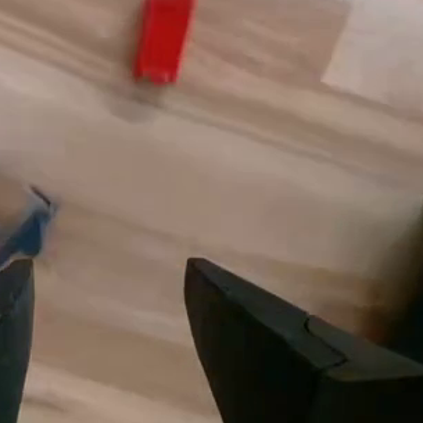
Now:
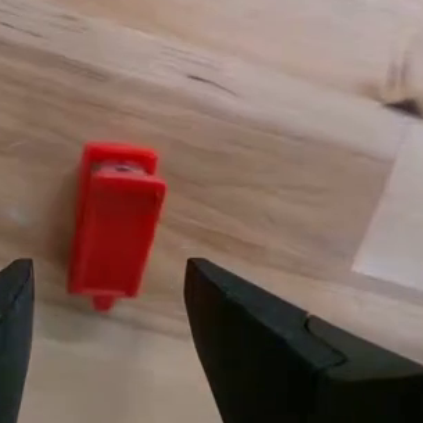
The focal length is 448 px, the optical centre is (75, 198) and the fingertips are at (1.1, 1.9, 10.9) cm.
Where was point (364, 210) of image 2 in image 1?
[329, 39]
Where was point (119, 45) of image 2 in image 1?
out of view
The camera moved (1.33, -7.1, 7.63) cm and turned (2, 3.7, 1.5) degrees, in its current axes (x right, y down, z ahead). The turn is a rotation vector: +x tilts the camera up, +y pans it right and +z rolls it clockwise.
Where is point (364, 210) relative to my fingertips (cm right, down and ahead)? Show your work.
Same point in image 1: (329, 39)
Lens distortion: small
Corrected for the turn = (329, 39) rotated by (-2, -3.7, -1.5) degrees = (286, 55)
Parallax in y = 55 - 210 = -155 px
Pixels from centre = 55 - 198 = -143 px
Depth = (focal length · move down - pixels from centre · move ahead) / parallax = (448 · (-7.1) - (-143) · 7.63) / (-155) = (-3180.8 - (-1091.09)) / (-155) = -2089.71 / (-155) = 13.5 cm
Right of the camera = (x - centre x) · depth / focal length = (364 - 75) · 13.5 / 448 = 8.7 cm
Down from the camera = (y - centre y) · depth / focal length = (210 - 198) · 13.5 / 448 = 0.4 cm
Offset = (right, down, depth) - fingertips = (8.7, 0.4, 13.5) - (1.1, 1.9, 10.9) = (7.6, -1.5, 2.6) cm
Between the fingers? no
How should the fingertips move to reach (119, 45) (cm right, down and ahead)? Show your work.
Same point in image 1: out of view, so can't triangulate
Depth by eye ≈ 12.0 cm
Right of the camera = (x - centre x) · depth / focal length = (119 - 75) · 12.0 / 448 = 1.2 cm
Down from the camera = (y - centre y) · depth / focal length = (45 - 198) · 12.0 / 448 = -4.1 cm
Offset = (right, down, depth) - fingertips = (1.2, -4.1, 12.0) - (1.1, 1.9, 10.9) = (0.1, -6.0, 1.1) cm
Between the fingers? no
